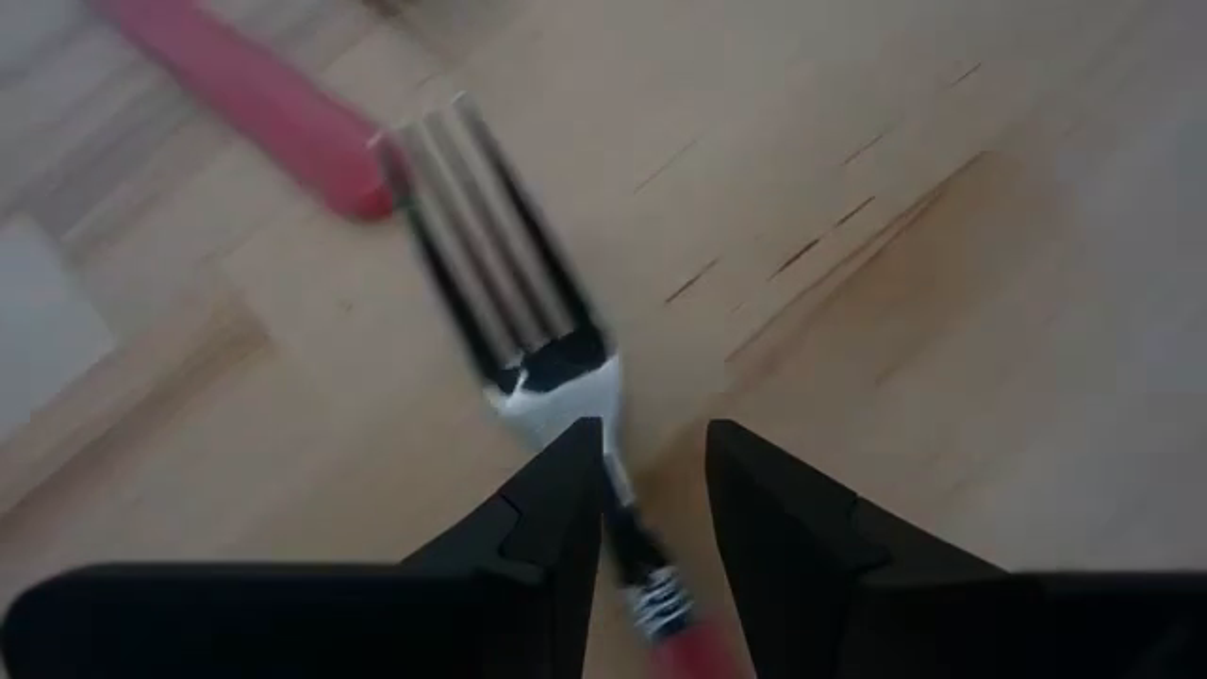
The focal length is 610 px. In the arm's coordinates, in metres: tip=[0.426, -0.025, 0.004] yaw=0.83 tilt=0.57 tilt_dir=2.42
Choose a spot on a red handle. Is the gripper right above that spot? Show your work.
Red handle: pixel (308, 131)
Spot straight below the gripper: (659, 454)
Gap right in the image ~ -0.073 m
Gap up in the image ~ 0.067 m
Image right, in the arm's axes = (cos(yaw), sin(yaw)) = (cos(0.83), sin(0.83)) = (0.675, 0.738)
Image up, in the arm's axes = (-sin(yaw), cos(yaw)) = (-0.738, 0.675)
Move = gap right * image right + gap up * image up = -0.073 * (0.675, 0.738) + 0.067 * (-0.738, 0.675) = (-0.099, -0.009) m
New position = tip + move = (0.426, -0.025) + (-0.099, -0.009) = (0.327, -0.034) m
Distance to move = sqrt((-0.099)**2 + (-0.009)**2) = 0.099 m
Lined up (within 0.02 m)? 0.099 >= 0.02, so no
